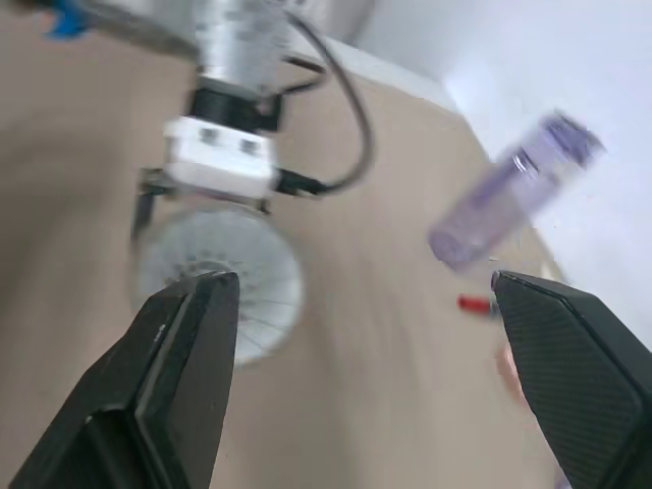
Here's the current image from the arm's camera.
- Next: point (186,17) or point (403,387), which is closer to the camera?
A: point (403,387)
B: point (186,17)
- B
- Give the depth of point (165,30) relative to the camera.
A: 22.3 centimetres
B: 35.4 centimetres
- A
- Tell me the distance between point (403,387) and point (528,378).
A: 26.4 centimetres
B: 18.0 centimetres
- A
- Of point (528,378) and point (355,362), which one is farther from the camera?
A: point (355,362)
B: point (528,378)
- A
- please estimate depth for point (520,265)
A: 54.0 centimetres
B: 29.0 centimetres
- A
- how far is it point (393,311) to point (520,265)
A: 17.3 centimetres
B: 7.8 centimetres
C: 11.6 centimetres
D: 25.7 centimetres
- D
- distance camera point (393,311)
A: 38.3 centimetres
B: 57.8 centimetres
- A
